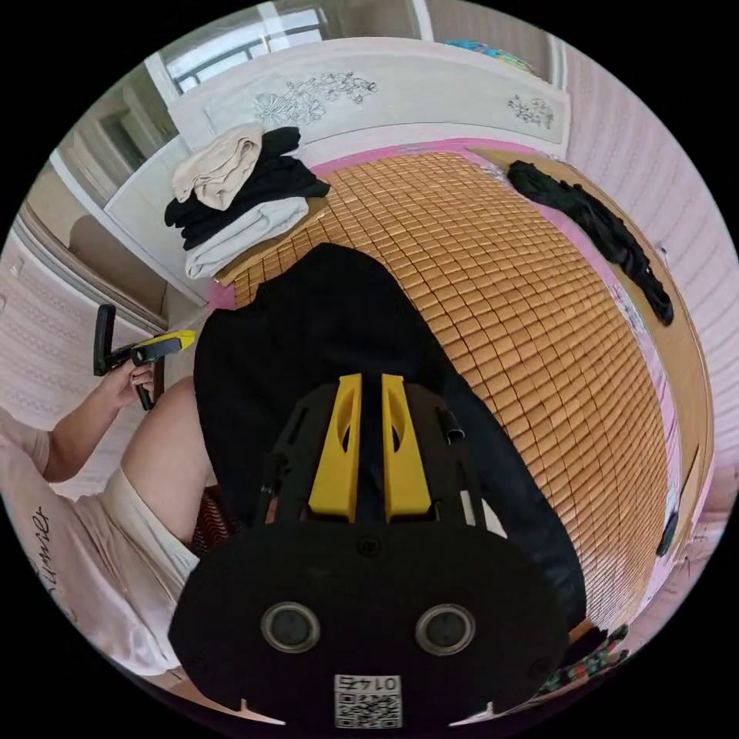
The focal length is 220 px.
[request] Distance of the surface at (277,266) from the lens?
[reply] Roughly 45.1 cm
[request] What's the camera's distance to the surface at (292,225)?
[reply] Roughly 45.4 cm
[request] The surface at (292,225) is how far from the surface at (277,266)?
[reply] Roughly 12.3 cm
